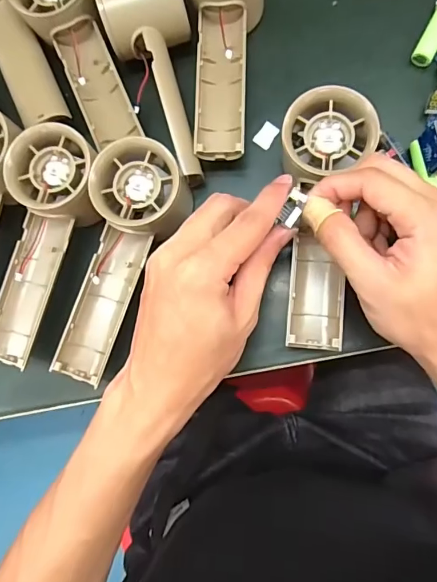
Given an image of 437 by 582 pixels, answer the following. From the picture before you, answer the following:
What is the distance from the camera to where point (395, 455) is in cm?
45.5

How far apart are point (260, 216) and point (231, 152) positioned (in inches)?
3.30

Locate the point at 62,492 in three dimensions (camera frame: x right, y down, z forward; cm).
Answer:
(-8.8, 11.3, 26.2)

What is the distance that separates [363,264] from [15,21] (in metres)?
0.298

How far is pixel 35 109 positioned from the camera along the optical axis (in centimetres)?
30.9

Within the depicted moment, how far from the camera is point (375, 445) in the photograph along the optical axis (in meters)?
0.468

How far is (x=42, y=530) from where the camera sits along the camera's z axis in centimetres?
26.5

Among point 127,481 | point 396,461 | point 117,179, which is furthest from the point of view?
point 396,461

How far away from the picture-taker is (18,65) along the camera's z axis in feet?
1.041

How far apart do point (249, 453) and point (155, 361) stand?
27.3 centimetres

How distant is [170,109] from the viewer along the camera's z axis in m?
0.295

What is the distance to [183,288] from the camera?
21.5cm

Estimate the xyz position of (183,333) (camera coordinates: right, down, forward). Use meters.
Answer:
(-0.017, 0.021, 0.226)

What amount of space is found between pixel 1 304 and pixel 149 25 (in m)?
0.213

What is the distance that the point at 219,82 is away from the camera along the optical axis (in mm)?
308

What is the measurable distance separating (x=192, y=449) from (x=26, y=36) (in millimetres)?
400

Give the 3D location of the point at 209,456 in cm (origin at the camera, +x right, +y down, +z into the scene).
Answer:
(-0.9, 16.9, 46.9)

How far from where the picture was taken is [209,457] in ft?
1.536

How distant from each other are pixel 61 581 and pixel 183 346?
152 mm

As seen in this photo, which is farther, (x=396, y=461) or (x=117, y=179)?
(x=396, y=461)

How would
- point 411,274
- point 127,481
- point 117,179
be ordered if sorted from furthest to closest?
point 117,179 > point 127,481 > point 411,274

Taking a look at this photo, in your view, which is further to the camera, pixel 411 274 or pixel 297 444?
pixel 297 444

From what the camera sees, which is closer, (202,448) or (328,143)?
(328,143)
